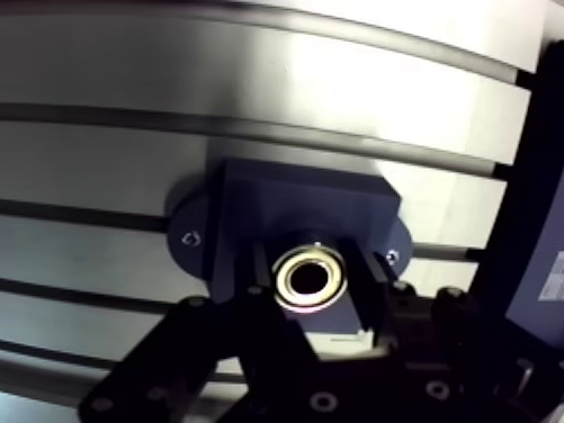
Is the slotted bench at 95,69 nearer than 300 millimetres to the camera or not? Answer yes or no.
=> yes
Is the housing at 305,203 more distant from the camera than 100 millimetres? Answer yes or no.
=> yes
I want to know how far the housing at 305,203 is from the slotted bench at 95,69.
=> 105 millimetres
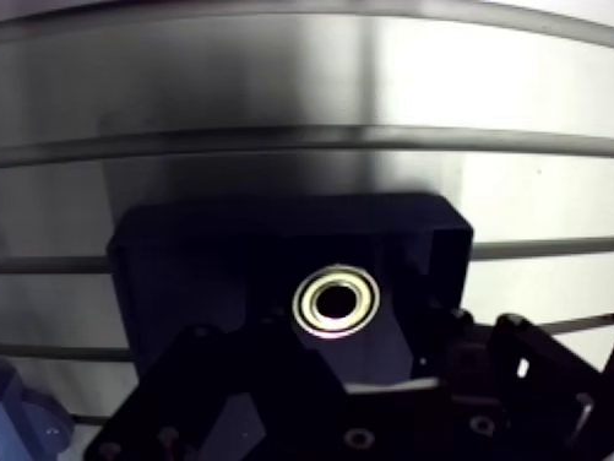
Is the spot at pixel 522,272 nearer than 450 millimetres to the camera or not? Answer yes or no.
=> yes
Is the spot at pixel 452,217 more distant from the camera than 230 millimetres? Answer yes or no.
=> no
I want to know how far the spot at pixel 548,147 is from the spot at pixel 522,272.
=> 60 millimetres
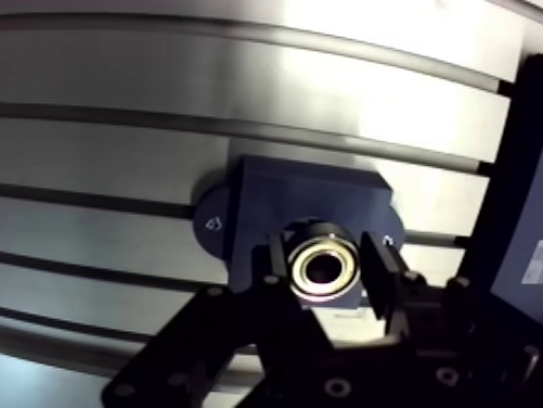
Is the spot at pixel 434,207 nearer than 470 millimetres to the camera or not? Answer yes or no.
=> yes
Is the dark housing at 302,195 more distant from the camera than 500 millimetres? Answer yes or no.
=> no
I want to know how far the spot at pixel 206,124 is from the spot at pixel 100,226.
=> 86 millimetres
